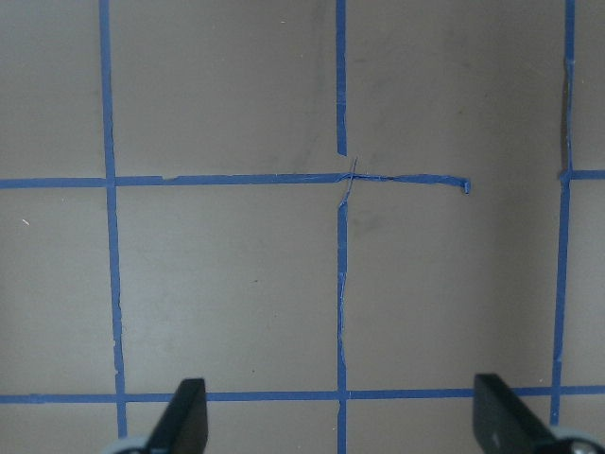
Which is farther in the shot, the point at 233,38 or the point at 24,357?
the point at 24,357

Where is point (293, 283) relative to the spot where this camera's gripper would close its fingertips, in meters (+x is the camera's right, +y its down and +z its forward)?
(-0.023, 0.002, 0.316)

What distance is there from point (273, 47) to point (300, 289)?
256mm

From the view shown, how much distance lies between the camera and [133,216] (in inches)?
18.44

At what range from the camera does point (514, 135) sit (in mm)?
461

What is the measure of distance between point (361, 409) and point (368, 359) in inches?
2.26

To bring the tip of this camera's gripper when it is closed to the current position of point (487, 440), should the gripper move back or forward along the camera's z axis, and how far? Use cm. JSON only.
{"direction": "back", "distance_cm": 2.6}

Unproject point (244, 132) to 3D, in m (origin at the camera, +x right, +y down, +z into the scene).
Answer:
(-0.062, -0.100, 0.461)

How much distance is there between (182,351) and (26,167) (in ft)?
0.842

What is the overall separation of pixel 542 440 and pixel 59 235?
1.595ft

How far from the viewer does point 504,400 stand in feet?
0.410

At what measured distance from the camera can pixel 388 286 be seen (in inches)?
18.77

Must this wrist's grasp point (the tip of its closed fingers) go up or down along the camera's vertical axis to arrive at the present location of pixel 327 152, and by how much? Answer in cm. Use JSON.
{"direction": "up", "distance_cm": 13.8}

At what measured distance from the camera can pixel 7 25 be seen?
1.473 ft

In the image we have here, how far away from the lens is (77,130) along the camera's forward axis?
46.0cm

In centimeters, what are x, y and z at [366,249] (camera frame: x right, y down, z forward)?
(6.7, 2.2, 47.3)

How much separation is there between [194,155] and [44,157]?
0.158 meters

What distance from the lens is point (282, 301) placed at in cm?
47.8

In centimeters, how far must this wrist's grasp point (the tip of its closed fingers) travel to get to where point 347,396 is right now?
35.5

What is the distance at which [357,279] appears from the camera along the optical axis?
47.6cm

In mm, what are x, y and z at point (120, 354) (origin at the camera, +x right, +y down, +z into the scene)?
(-202, 138, 483)

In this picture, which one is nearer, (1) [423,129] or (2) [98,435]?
(1) [423,129]

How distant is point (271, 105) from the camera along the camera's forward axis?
0.458m

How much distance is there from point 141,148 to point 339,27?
24.1 centimetres
